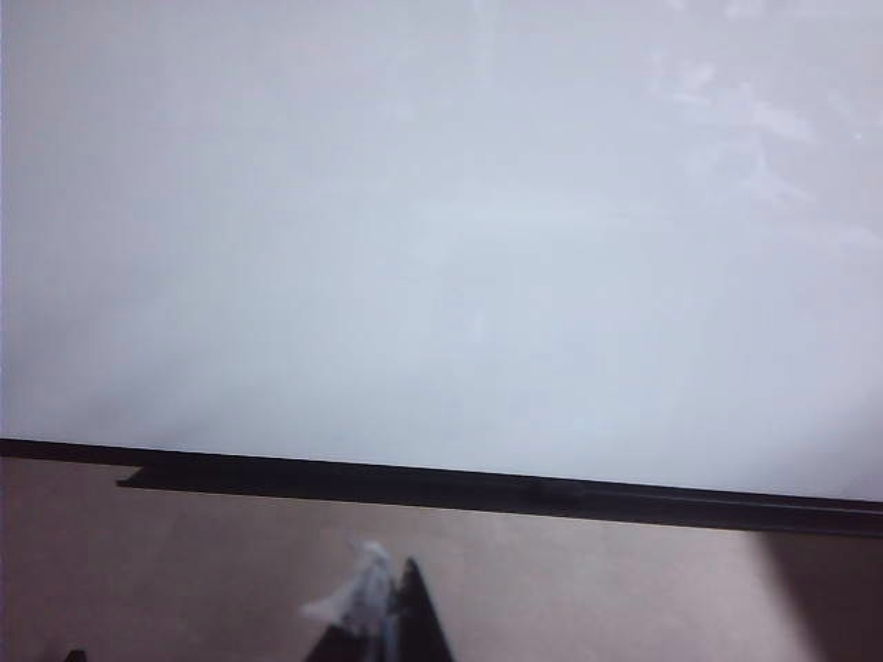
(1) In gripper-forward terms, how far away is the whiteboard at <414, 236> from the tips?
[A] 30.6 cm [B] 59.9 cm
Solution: [A] 30.6 cm
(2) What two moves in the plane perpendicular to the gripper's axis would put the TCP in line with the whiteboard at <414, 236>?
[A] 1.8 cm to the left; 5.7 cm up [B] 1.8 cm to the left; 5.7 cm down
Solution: [B] 1.8 cm to the left; 5.7 cm down
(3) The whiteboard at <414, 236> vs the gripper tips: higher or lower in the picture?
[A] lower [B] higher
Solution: [B] higher
